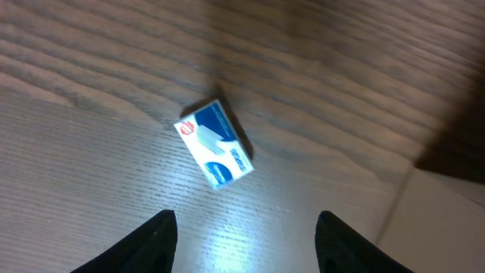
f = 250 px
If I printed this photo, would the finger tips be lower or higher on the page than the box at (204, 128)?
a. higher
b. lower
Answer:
b
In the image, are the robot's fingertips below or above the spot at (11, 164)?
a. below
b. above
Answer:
a
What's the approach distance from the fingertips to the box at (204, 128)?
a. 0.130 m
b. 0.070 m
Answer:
b
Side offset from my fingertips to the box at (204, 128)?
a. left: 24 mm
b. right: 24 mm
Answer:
a
